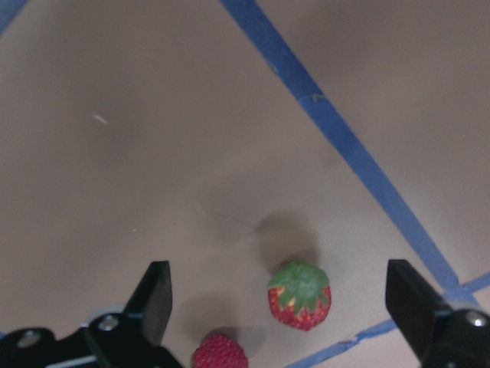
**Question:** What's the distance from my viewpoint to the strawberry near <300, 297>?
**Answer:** About 16.9 cm

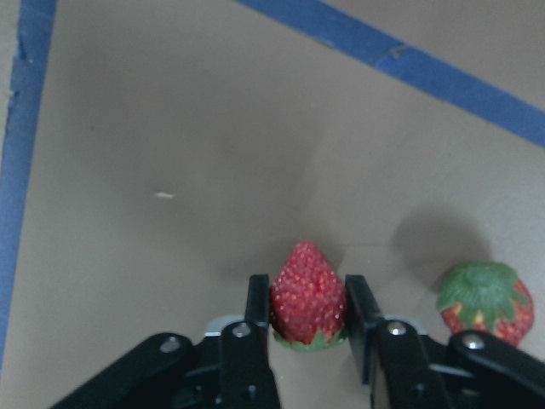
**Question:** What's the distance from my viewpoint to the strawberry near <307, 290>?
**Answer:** About 13.3 cm

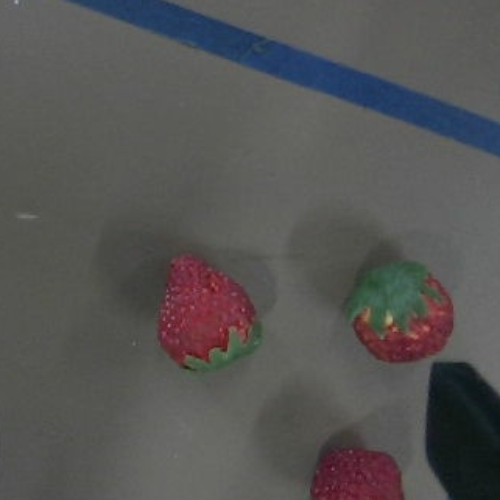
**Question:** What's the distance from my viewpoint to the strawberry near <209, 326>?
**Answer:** About 21.7 cm

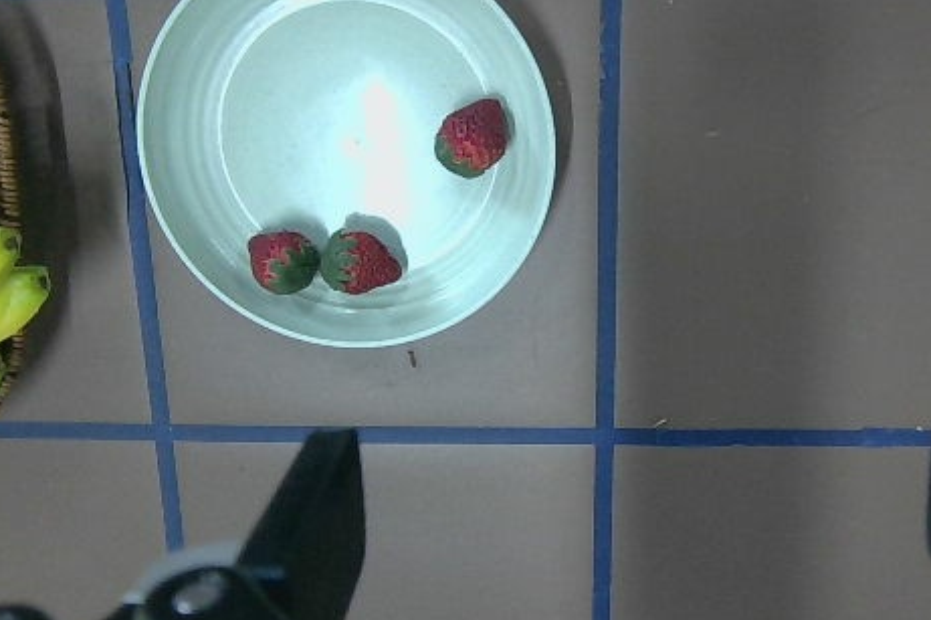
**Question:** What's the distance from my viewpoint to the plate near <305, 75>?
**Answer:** About 45.3 cm

